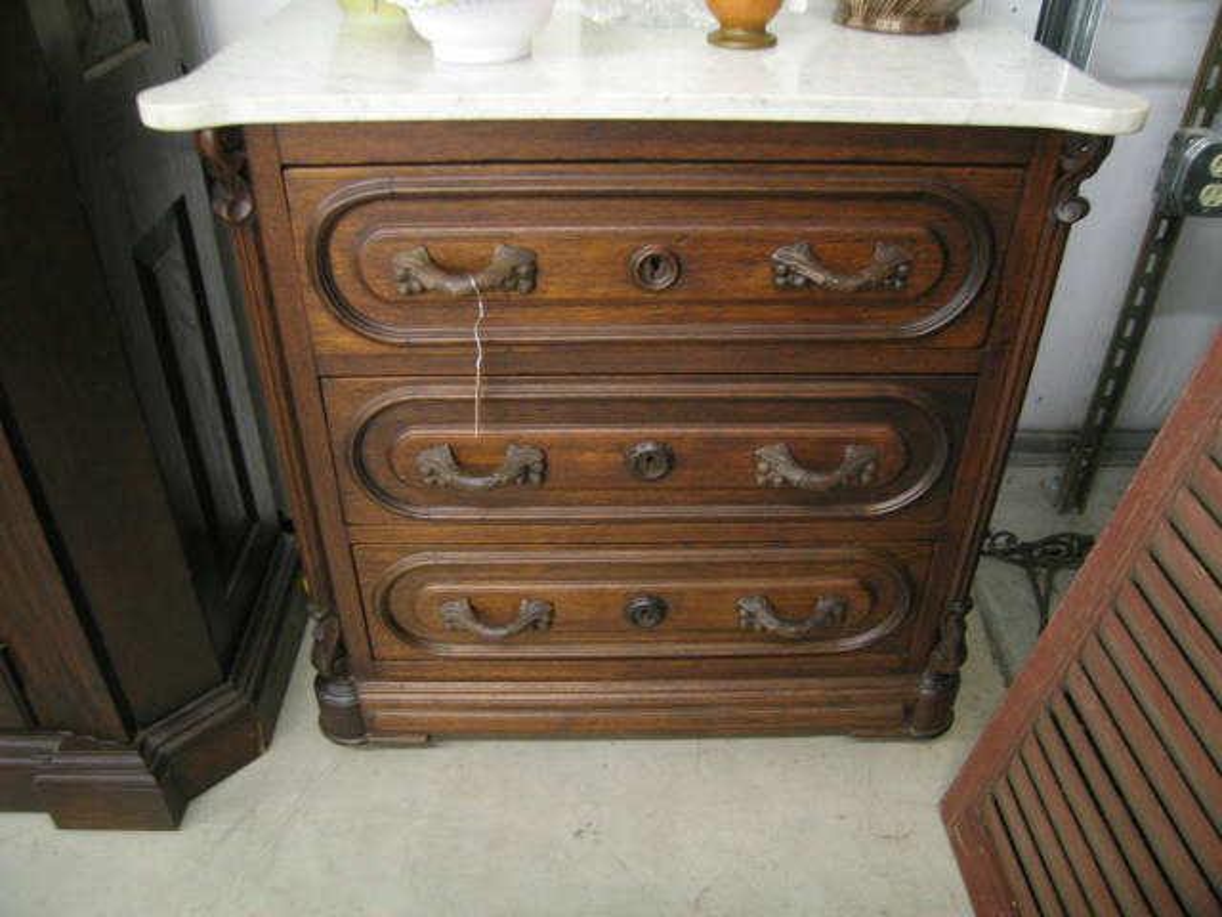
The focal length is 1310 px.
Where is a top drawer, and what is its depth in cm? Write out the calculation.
Position in the image: (648, 251)
Opposite edges: (298, 251), (1003, 245)
Size in the image = √((1003 − 298)² + (251 − 245)²) = 705 px
Actual size ≈ 74.8 cm
Depth = focal length × actual size ÷ size in the image = 1310 × 74.8 ÷ 705 = 139.0 cm
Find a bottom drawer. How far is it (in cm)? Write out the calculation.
Position in the image: (640, 602)
Opposite edges: (365, 602), (915, 602)
Size in the image = 915 − 365 = 550 px
Actual size ≈ 69.6 cm
Depth = focal length × actual size ÷ size in the image = 1310 × 69.6 ÷ 550 = 165.8 cm
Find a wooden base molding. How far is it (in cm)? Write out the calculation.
Position in the image: (655, 709)
Opposite edges: (323, 721), (953, 698)
Size in the image = √((953 − 323)² + (721 − 698)²) = 630 px
Actual size ≈ 84.6 cm
Depth = focal length × actual size ÷ size in the image = 1310 × 84.6 ÷ 630 = 175.9 cm
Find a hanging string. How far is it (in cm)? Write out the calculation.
Position in the image: (478, 344)
Opposite edges: (472, 274), (478, 436)
Size in the image = √((478 − 472)² + (436 − 274)²) = 162 px
Actual size ≈ 17.7 cm
Depth = focal length × actual size ÷ size in the image = 1310 × 17.7 ÷ 162 = 143.1 cm
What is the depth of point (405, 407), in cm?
149.5
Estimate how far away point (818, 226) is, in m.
1.391
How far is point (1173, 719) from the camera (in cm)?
129.9
